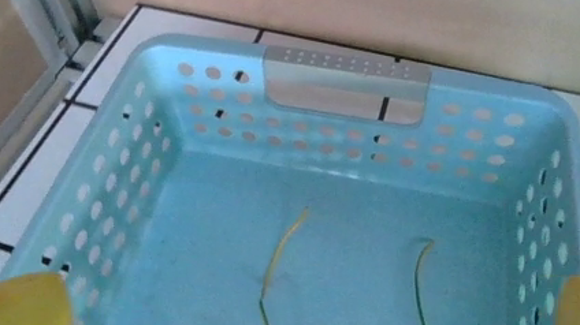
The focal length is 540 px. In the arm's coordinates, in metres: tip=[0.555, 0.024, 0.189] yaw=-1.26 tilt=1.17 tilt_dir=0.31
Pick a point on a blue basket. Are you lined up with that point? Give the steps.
Blue basket: pixel (525, 130)
Spot straight below the gripper: below the picture
Offset right in the picture: about 0.100 m
Offset up in the picture: about 0.118 m
Picture right, in the arm's axes = (cos(yaw), sin(yaw)) = (cos(-1.26), sin(-1.26)) = (0.306, -0.952)
Picture up, in the arm's axes = (-sin(yaw), cos(yaw)) = (0.952, 0.306)
Move = offset right * picture right + offset up * picture up = 0.100 * (0.306, -0.952) + 0.118 * (0.952, 0.306) = (0.143, -0.059) m
New position = tip + move = (0.555, 0.024) + (0.143, -0.059) = (0.698, -0.035) m
Distance to move = sqrt(0.143^2 + (-0.059)^2) = 0.155 m
Lined up (within 0.02 m)? 0.155 >= 0.02, so no
